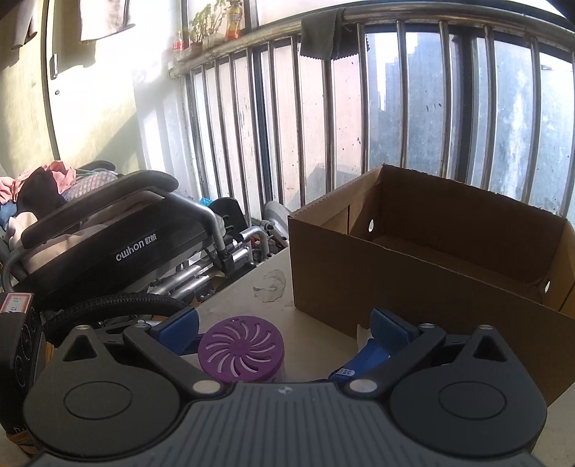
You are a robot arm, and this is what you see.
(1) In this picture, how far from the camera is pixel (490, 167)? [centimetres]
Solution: 49.4 centimetres
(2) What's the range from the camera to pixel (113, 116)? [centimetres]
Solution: 75.8 centimetres
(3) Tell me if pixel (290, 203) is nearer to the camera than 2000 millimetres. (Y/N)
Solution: Y
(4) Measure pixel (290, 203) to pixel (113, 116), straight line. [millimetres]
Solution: 795 millimetres
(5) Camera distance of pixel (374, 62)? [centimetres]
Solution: 58.2 centimetres
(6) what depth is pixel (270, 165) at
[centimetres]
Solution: 104.2 centimetres
